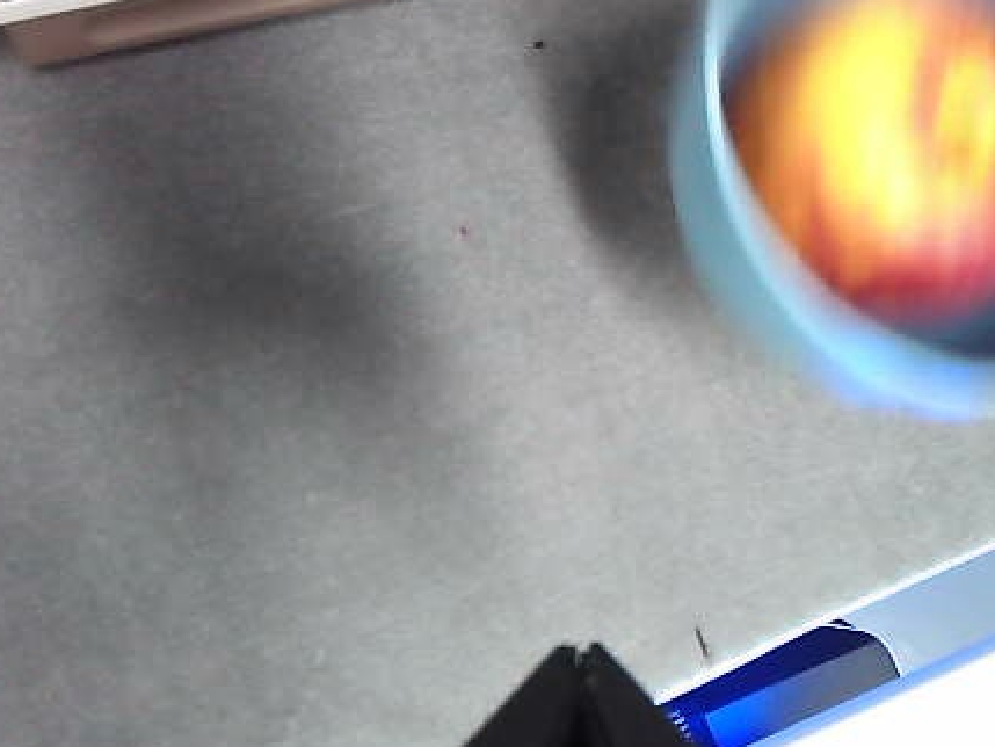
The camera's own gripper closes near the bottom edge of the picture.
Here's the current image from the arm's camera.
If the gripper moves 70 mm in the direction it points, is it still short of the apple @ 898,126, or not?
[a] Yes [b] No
a
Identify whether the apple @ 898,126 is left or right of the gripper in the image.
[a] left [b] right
b
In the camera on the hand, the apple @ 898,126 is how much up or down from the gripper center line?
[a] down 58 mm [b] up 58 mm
b
